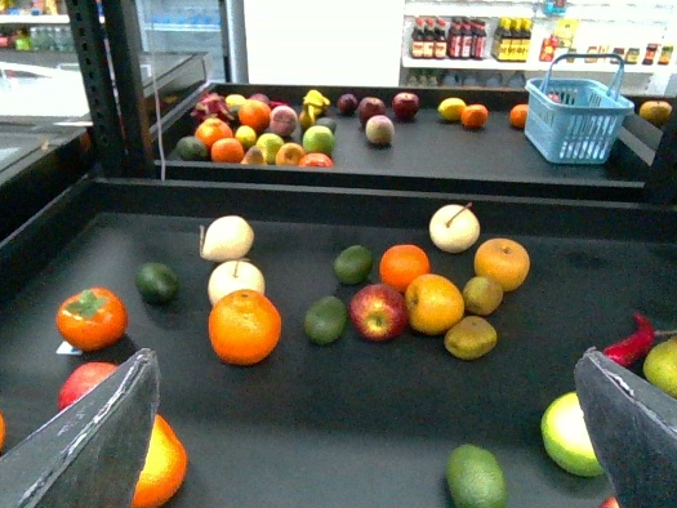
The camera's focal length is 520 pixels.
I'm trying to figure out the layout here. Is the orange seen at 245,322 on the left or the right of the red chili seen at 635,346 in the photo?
Left.

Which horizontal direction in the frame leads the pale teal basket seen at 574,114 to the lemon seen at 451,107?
Left.

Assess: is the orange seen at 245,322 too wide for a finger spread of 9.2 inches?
No.

